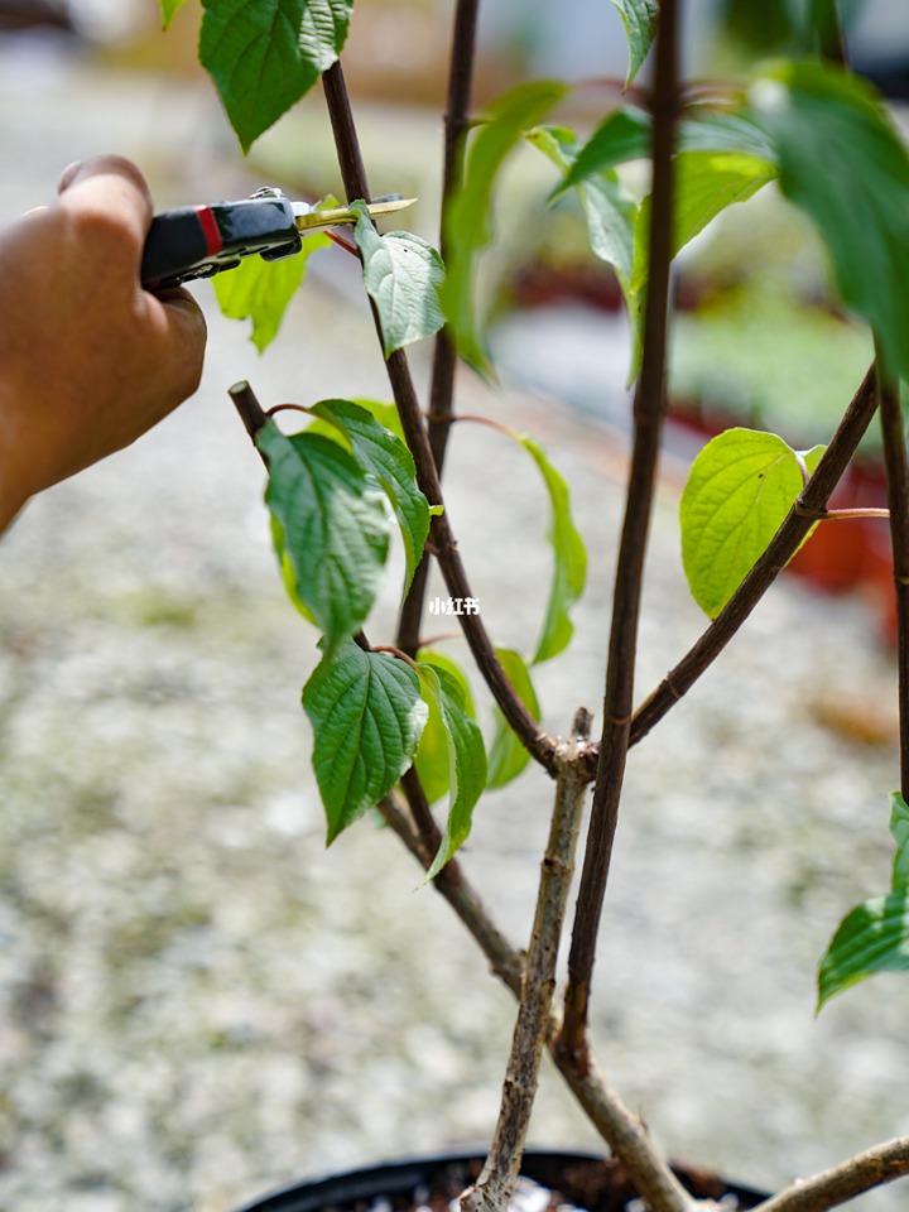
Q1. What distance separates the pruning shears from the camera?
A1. 0.97 m

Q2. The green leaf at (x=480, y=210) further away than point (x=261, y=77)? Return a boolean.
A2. false

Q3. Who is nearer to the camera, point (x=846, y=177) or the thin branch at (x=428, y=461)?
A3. point (x=846, y=177)

